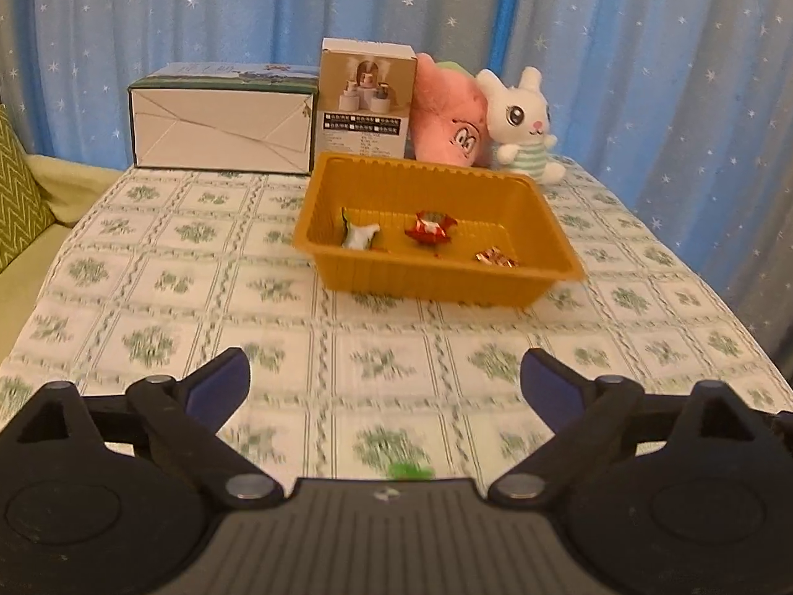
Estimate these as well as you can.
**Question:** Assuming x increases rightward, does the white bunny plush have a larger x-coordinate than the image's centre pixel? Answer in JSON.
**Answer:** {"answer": "yes"}

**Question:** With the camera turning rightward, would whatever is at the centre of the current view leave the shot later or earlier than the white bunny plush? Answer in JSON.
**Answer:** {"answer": "earlier"}

